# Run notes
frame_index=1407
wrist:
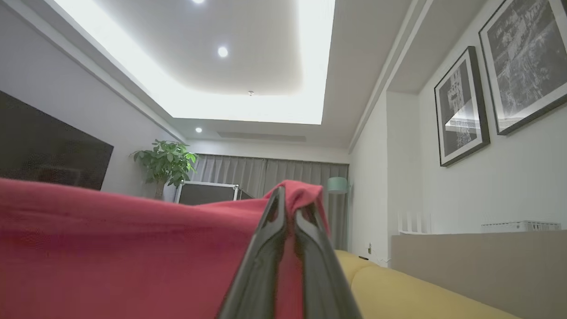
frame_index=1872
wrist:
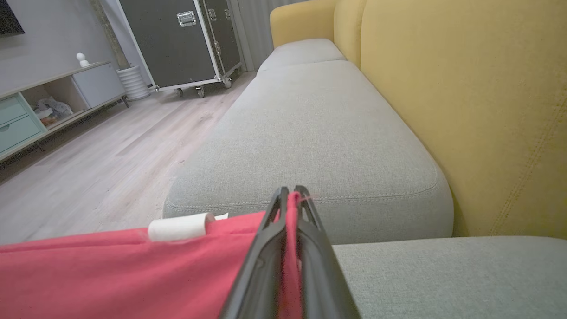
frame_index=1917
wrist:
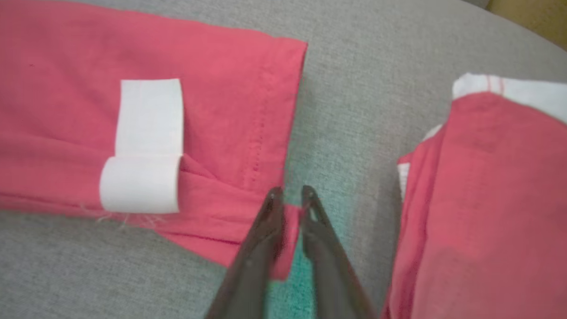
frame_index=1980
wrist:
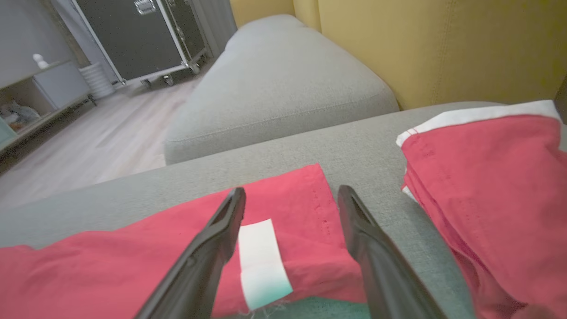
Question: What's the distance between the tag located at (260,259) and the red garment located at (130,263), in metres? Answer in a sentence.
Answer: Between the tag located at (260,259) and the red garment located at (130,263), the distance is 0.11 metres.

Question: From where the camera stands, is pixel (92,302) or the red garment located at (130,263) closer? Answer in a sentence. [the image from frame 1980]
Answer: Looking at pixel (92,302) and the red garment located at (130,263), what sits nearer the lens is pixel (92,302).

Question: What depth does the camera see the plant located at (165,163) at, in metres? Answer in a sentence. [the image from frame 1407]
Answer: The depth at the plant located at (165,163) is 3.15 metres.

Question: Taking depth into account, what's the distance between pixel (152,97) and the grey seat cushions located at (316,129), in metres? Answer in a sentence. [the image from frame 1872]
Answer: The vector from pixel (152,97) to the grey seat cushions located at (316,129) has a length of 2.91 metres.

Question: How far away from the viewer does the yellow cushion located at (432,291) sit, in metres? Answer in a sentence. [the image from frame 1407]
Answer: The camera is separated from the yellow cushion located at (432,291) by 0.70 metres.

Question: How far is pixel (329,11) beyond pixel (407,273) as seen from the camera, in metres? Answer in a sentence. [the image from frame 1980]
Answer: With pixel (407,273) set to zero depth, pixel (329,11) sits at 0.99 metres.

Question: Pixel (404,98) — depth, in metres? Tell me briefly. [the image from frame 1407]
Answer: The depth at pixel (404,98) is 2.03 metres.

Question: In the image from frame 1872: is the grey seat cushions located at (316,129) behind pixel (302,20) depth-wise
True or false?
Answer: False.

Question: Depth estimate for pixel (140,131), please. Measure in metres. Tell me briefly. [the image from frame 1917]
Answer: Looking through the camera, pixel (140,131) is about 0.11 metres away.

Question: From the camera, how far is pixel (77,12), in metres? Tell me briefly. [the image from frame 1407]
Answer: Pixel (77,12) lies at roughly 2.06 metres from the camera.

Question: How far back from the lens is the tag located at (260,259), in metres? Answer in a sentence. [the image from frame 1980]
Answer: The camera sees the tag located at (260,259) at a depth of 0.14 metres.

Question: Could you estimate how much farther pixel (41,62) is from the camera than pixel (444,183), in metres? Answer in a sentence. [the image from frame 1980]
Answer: The distance from the camera to pixel (41,62) exceeds that to pixel (444,183) by 2.03 metres.

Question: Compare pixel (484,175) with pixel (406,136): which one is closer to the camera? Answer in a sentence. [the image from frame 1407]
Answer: Weighing pixel (484,175) against pixel (406,136) for camera distance, the nearer is pixel (484,175).

